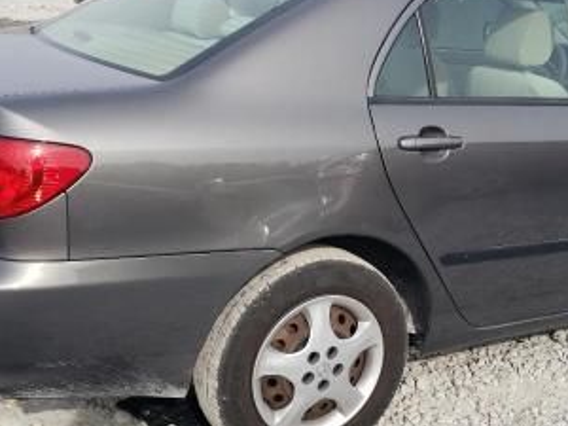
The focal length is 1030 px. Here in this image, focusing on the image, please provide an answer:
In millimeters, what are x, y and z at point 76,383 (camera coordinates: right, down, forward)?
(-568, 471, 2908)

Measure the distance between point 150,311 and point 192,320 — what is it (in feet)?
0.43

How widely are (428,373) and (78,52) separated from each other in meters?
1.74

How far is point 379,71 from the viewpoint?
320cm

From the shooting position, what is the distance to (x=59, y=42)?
3660 millimetres

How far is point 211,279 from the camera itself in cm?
293

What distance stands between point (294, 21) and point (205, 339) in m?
1.00

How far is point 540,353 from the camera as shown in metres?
4.09

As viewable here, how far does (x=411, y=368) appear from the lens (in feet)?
13.0

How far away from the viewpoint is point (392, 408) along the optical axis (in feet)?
11.9

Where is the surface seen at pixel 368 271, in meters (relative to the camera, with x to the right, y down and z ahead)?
(0.26, 0.18, 3.15)

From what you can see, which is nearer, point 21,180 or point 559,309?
point 21,180

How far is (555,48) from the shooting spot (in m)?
3.65

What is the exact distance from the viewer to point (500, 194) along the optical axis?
334 cm

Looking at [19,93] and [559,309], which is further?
[559,309]

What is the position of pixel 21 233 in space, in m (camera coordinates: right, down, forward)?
(-0.67, 0.05, 2.74)

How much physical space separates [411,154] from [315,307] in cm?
56

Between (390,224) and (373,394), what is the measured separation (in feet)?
1.83

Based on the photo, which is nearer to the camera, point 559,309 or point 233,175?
point 233,175

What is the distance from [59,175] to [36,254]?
0.22m

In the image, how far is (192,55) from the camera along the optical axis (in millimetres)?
3145
